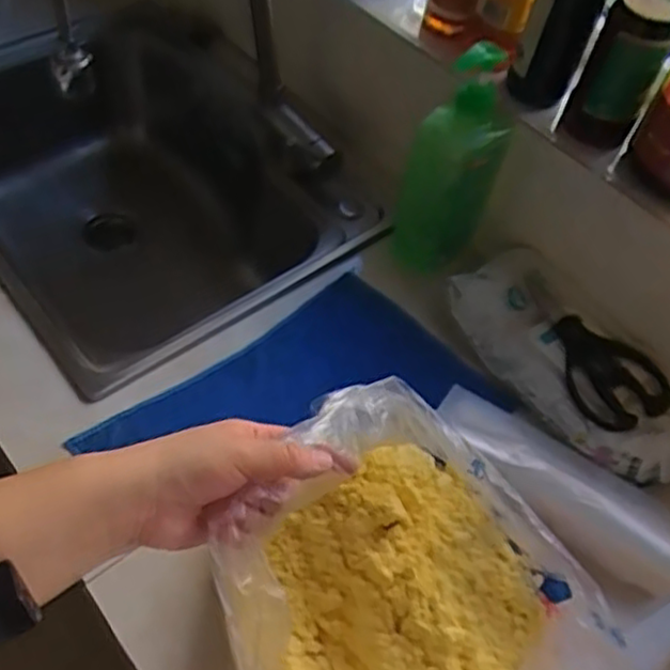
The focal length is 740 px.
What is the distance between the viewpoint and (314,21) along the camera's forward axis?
958mm

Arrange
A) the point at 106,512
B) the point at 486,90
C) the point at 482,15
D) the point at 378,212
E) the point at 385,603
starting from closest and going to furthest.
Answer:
the point at 106,512 < the point at 385,603 < the point at 486,90 < the point at 482,15 < the point at 378,212

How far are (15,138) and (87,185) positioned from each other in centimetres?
12.8

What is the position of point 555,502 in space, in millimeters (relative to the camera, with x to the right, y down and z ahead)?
(187, 142, 651)

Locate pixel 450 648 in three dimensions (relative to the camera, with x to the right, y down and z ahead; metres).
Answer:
(0.079, 0.216, 0.531)

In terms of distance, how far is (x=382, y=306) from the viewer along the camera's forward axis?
2.694 feet

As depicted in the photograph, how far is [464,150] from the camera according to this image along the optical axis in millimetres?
746

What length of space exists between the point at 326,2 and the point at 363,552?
27.77 inches

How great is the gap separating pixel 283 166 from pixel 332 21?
21.5 cm

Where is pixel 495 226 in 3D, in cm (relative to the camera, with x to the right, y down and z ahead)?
(17.8, -12.2, 82.4)

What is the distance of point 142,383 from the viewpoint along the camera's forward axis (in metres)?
0.731

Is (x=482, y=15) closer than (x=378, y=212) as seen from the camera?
Yes

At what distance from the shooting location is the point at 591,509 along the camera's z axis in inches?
25.30

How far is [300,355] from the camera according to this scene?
773mm

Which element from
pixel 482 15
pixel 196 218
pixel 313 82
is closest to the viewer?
pixel 482 15

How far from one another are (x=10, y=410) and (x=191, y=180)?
52.4 centimetres

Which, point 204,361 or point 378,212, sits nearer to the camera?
point 204,361

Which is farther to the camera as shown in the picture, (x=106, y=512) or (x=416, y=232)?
(x=416, y=232)

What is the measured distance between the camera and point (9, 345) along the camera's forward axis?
715mm

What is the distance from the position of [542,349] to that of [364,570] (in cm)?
32.9

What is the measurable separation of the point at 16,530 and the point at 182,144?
863 mm

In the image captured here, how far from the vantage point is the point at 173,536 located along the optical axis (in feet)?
1.362

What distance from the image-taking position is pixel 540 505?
2.157 feet
